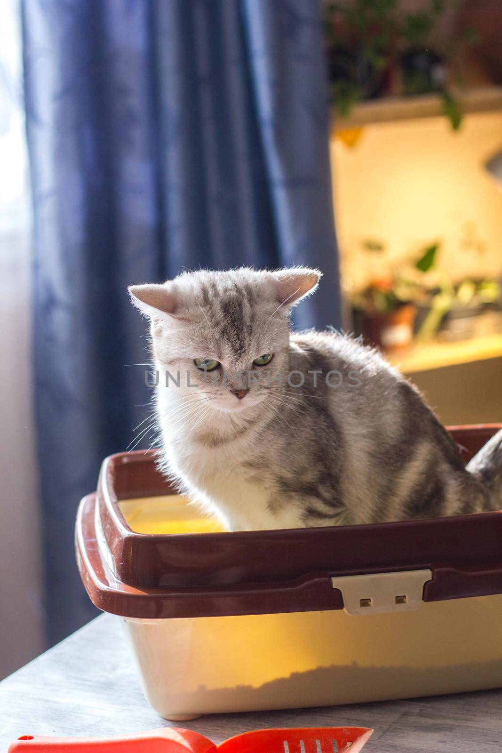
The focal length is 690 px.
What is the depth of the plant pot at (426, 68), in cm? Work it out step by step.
Endpoints: (422, 47), (422, 94)
Real size ≈ 14.2 cm
Size in pixels = 94 − 47 = 47 px
Distance = focal length × real size / size in pixels = 690 × 14.2 / 47 = 208.5 cm
